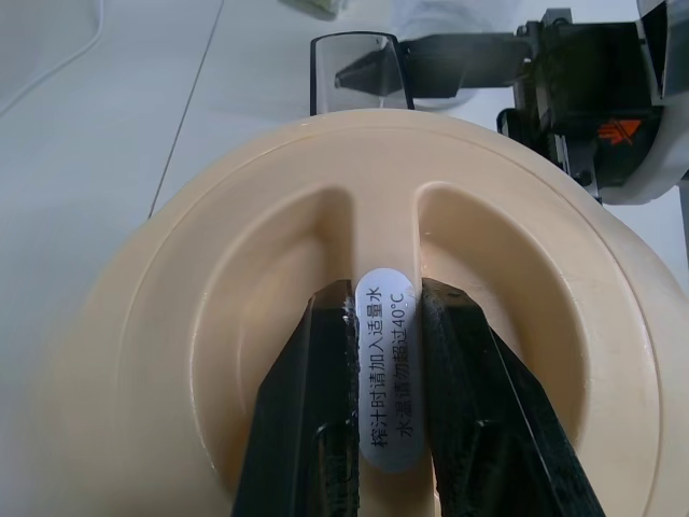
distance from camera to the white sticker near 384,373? 8.4 cm
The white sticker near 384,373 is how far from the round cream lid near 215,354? 4.0 cm
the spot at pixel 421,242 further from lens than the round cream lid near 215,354 Yes
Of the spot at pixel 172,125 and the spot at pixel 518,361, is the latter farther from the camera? No
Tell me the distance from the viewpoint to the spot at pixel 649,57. 13.5 cm
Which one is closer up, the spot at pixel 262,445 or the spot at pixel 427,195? The spot at pixel 262,445
